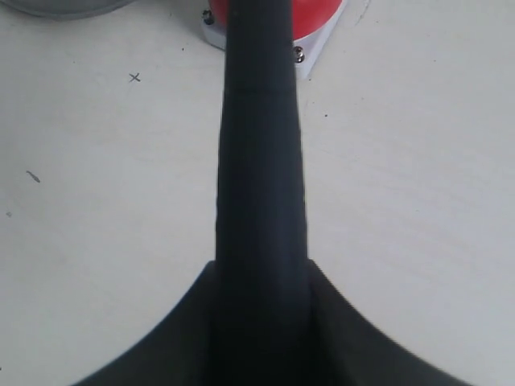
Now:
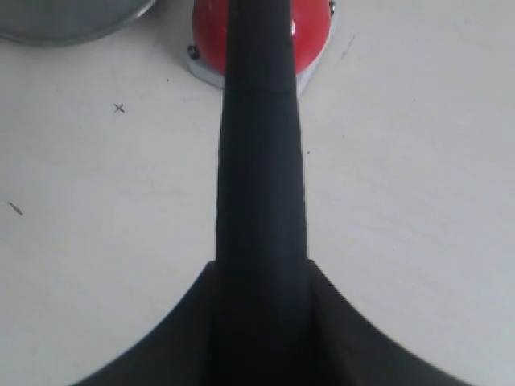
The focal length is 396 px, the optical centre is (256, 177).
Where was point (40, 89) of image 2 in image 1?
[58, 61]
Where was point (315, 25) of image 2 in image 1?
out of view
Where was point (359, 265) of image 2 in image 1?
[378, 230]
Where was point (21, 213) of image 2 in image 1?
[39, 181]
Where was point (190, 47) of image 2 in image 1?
[205, 12]
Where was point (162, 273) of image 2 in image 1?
[178, 240]
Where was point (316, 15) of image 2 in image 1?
out of view
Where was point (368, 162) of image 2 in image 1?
[386, 126]
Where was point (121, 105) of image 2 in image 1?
[136, 75]
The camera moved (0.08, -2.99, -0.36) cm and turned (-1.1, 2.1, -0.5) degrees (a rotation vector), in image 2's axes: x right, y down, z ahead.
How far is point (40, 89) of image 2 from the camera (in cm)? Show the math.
Match in image 1: (58, 61)
Lens distortion: small
Corrected for the turn = (58, 61) rotated by (1.1, -2.1, 0.5) degrees = (39, 49)
Parallax in y = 49 - 89 = -40 px
Pixels from centre = 49 - 177 = -128 px
Depth = (focal length * move down - pixels from centre * move ahead) / parallax = (396 * (-2.99) - (-128) * (-0.36)) / (-40) = (-1184.04 - 46.08) / (-40) = -1230.12 / (-40) = 30.8 cm
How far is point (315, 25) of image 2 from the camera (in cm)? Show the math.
Match in image 1: out of view, so can't triangulate
Depth by eye ≈ 24.7 cm
